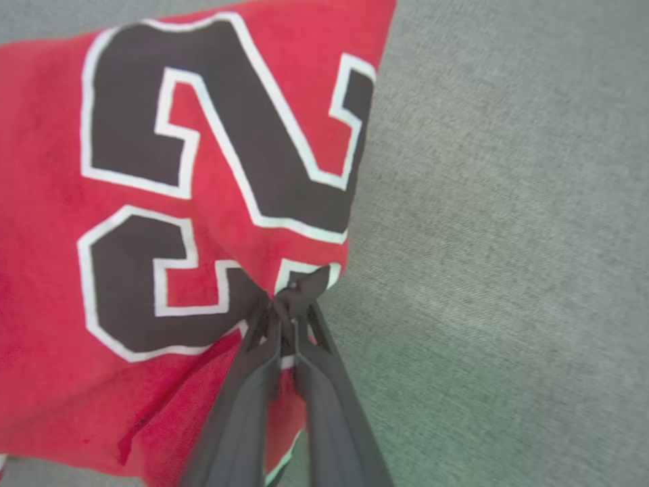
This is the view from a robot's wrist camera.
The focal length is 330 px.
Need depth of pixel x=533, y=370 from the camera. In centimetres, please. The depth is 13.3 cm.
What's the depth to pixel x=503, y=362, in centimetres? 13.3 cm or so.
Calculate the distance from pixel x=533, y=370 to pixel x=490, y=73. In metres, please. Somewhere around 0.130 m.
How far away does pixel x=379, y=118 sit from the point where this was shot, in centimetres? The depth is 15.4 cm.
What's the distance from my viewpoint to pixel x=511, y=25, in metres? Approximately 0.175 m.
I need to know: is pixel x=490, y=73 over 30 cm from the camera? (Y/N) N
